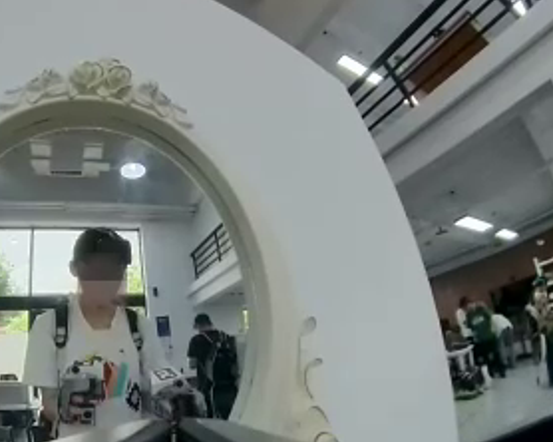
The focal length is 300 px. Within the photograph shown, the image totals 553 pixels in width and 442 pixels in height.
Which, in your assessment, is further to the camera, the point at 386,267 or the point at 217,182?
the point at 386,267

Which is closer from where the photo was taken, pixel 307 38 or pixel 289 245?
pixel 289 245

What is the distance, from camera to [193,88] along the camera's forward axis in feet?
1.856

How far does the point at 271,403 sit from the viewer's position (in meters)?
0.355

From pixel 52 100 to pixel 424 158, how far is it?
3020 millimetres

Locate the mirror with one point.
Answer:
(96, 297)

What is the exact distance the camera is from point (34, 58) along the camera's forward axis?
14.61 inches

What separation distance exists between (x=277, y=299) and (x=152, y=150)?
1.028 feet

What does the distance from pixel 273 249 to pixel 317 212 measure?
0.180 m

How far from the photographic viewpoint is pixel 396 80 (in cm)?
341.9

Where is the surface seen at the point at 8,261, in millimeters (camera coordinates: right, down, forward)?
(-320, 41, 265)

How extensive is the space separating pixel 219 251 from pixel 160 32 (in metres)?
0.529

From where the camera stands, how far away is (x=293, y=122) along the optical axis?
74.8 cm

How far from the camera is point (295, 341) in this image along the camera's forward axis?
421mm

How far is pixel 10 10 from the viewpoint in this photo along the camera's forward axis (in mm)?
389

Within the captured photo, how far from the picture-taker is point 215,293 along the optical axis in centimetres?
42.6

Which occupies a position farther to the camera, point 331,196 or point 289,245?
point 331,196

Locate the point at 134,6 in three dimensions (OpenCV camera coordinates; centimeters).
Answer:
(-29.9, -53.8, 60.9)
